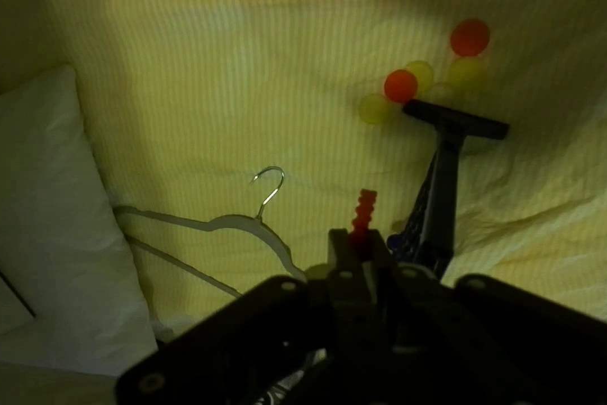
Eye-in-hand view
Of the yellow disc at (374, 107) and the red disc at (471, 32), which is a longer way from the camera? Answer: The yellow disc.
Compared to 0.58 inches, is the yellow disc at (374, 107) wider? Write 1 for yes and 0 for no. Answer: 1
